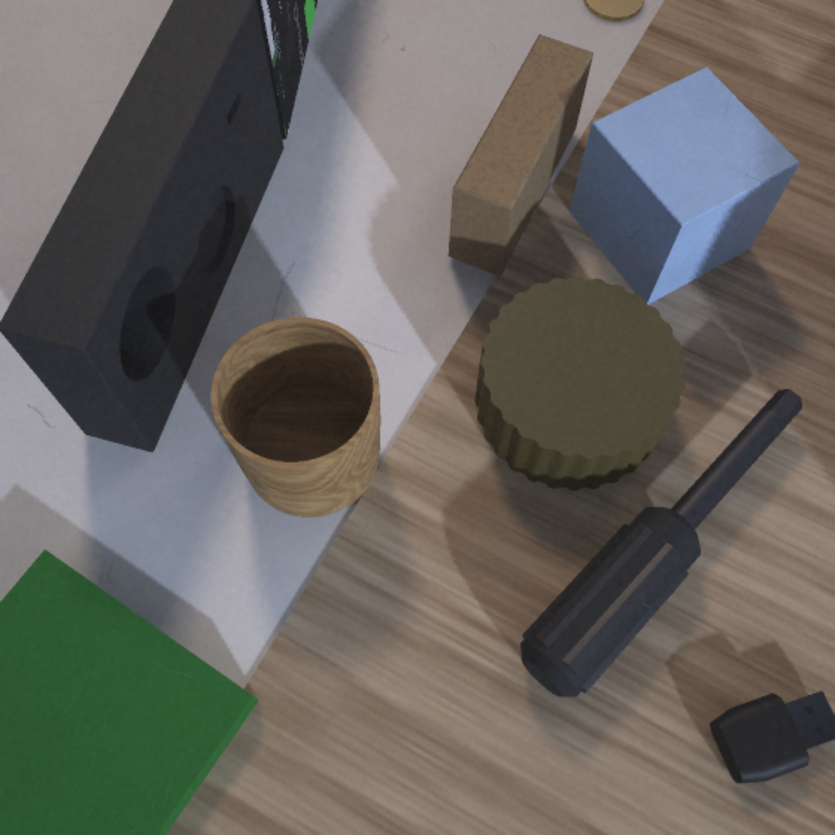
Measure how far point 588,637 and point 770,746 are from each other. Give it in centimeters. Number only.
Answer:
5.4
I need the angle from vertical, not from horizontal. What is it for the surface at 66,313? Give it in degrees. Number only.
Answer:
90
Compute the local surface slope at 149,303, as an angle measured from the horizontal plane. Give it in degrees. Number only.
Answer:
47
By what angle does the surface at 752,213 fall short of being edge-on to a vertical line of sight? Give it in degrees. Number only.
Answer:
0
